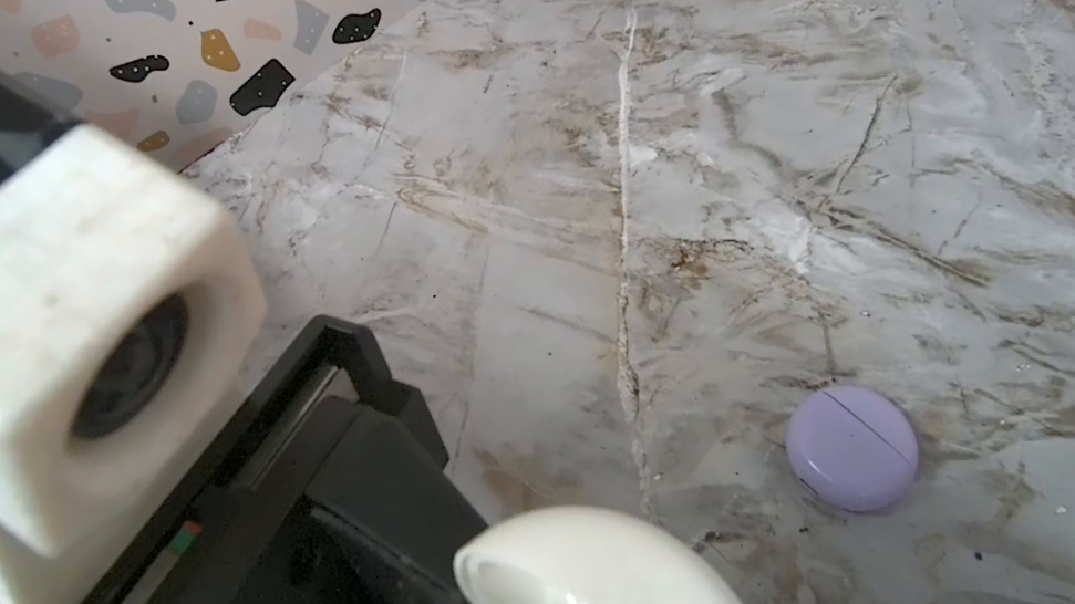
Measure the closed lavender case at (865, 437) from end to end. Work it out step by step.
Real size ≈ 4.9 cm
Edge pixels: (811, 489), (898, 407)
Size in the image = sqrt((898 - 811)^2 + (489 - 407)^2) = 120 px
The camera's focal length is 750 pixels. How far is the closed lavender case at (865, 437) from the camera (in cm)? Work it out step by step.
Distance from the camera = focal length * real size / size in the image = 750 * 4.9 / 120 = 30.6 cm
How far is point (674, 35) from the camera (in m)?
0.51
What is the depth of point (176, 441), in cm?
9.3
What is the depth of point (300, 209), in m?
0.52
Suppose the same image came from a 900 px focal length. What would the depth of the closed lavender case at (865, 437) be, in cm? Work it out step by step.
Distance from the camera = focal length * real size / size in the image = 900 * 4.9 / 120 = 36.8 cm
